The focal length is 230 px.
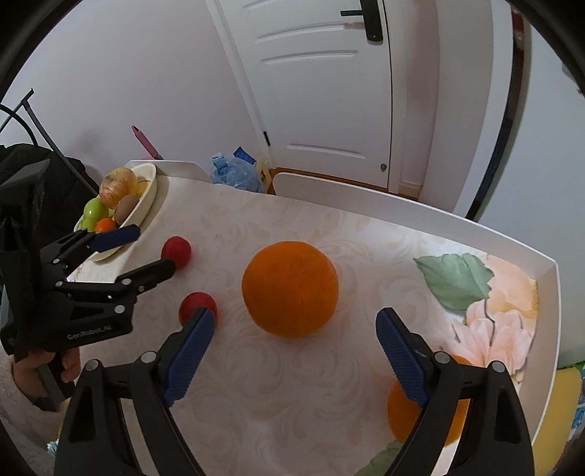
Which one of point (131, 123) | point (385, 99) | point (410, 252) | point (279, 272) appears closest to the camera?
point (279, 272)

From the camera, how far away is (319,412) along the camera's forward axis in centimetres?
11.5

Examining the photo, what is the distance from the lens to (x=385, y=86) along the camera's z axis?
69.4 cm

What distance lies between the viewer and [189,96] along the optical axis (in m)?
0.786

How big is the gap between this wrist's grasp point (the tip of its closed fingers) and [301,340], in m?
0.031

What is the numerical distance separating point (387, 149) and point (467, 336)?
1075mm

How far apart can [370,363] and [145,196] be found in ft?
1.024

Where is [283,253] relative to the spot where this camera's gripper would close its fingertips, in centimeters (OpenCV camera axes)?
(-0.7, -3.4, 0.1)

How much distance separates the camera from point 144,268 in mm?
142

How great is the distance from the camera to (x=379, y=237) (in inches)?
6.69

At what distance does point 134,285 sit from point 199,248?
3.58 inches

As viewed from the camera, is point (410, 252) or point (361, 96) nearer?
point (410, 252)

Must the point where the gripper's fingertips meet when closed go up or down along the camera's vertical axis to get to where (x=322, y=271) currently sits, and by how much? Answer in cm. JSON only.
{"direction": "up", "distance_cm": 2.4}

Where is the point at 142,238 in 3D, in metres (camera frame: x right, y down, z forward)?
(-0.202, -0.015, 0.250)

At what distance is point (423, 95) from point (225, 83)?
0.966 meters

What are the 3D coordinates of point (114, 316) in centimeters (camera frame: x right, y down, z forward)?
(-10.8, 4.1, 9.8)

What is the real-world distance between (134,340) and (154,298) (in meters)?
0.051

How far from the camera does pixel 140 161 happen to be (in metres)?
0.323

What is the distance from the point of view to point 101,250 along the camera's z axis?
0.517 feet

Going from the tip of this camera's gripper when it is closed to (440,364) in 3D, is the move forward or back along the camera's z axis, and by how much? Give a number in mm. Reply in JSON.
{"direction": "back", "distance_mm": 67}

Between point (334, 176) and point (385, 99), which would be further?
point (334, 176)

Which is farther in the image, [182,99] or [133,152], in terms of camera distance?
[182,99]

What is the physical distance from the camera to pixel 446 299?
13.3 cm

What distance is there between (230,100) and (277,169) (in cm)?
59.6

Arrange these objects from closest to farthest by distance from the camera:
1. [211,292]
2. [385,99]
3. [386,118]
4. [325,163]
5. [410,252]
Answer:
1. [410,252]
2. [211,292]
3. [385,99]
4. [386,118]
5. [325,163]

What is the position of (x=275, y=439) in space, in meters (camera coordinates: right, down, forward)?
(-0.012, 0.125, 0.108)

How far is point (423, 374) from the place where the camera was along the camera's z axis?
0.200ft
